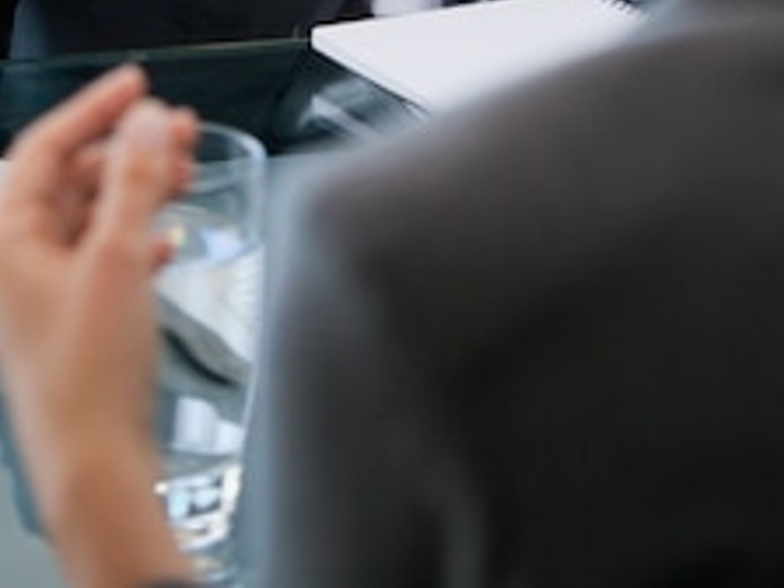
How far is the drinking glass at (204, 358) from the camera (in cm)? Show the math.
Edges: (227, 127), (186, 554)
Real size: about 13.7 cm
Size in pixels = sqrt((227 - 186)^2 + (554 - 127)^2) = 429 px
Focal length: about 6480 px
Depth = focal length * real size / size in pixels = 6480 * 13.7 / 429 = 206.9 cm
